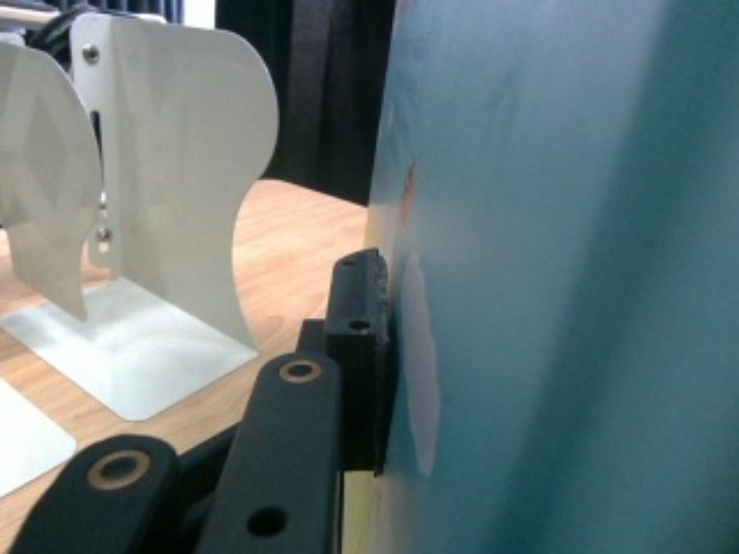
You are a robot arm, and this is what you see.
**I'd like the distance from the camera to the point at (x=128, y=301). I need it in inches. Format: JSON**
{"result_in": 13.0}

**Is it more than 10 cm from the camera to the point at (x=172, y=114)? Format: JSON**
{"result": true}

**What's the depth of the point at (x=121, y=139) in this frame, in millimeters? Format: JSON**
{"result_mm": 316}

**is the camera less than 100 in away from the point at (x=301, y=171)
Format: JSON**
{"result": true}

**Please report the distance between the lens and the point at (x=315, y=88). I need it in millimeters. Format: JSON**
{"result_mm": 1517}

